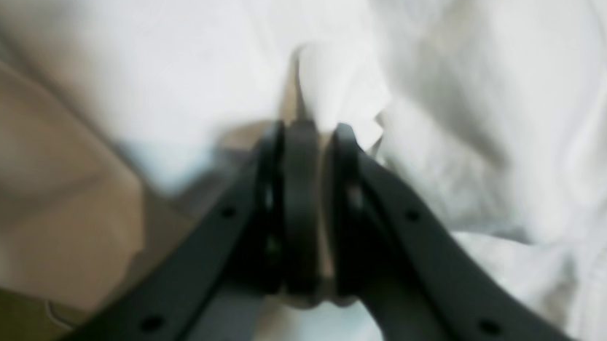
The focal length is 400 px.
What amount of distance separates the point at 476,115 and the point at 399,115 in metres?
0.023

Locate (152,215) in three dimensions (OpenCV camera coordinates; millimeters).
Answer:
(-47, 14, 127)

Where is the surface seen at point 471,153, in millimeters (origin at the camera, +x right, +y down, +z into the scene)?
(53, -5, 123)

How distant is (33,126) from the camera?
11.6cm

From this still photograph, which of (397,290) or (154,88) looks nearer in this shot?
(397,290)

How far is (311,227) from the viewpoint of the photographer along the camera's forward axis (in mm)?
92

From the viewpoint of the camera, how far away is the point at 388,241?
0.077 meters

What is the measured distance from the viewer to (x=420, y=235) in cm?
7.5

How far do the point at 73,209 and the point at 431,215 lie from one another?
0.348ft

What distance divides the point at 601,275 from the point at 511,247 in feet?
0.144

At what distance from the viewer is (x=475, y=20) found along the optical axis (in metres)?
0.116

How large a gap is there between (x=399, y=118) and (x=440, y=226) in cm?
5.3

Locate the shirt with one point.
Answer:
(143, 30)

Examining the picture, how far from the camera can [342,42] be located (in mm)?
119

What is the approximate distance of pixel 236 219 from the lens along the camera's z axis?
8.2 centimetres

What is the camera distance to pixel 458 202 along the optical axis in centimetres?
12.5
